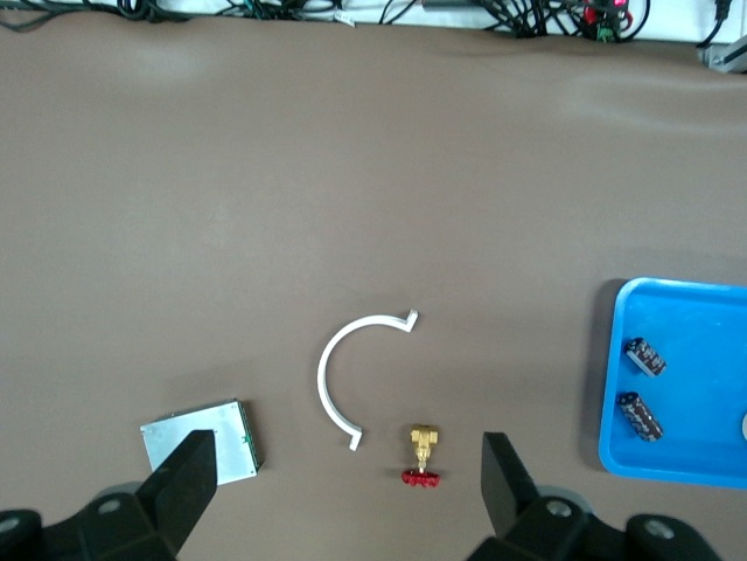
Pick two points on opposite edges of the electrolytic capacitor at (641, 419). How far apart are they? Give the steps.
Real span ~ 6.8 cm
Opposite edges: (624, 394), (655, 439)
Apparent span = sqrt((655 - 624)**2 + (439 - 394)**2) = 55 px
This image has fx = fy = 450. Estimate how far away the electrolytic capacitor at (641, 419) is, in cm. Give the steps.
Depth = focal length * real span / apparent span = 450 * 6.8 / 55 = 55.6 cm
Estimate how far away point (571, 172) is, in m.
0.611
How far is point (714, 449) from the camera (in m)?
0.615
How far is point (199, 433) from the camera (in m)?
0.149
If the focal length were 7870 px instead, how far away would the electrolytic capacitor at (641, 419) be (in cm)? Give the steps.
Depth = focal length * real span / apparent span = 7870 * 6.8 / 55 = 973.0 cm
